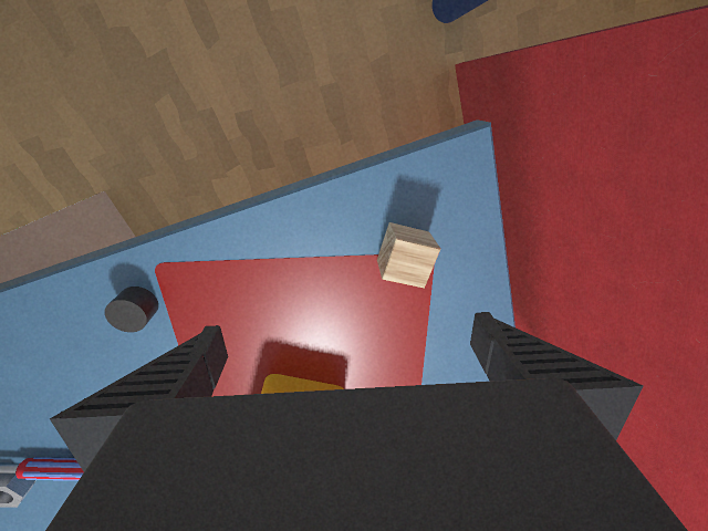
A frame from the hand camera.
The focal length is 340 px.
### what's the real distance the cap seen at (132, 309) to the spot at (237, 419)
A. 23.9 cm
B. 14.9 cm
A

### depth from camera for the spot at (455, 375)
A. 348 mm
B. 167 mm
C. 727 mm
A

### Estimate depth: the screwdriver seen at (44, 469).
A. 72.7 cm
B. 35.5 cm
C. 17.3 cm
B

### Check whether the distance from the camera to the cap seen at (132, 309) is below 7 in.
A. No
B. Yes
A

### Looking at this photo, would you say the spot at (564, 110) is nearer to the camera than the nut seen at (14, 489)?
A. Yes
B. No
B

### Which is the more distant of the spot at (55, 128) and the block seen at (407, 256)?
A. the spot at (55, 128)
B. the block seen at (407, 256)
A

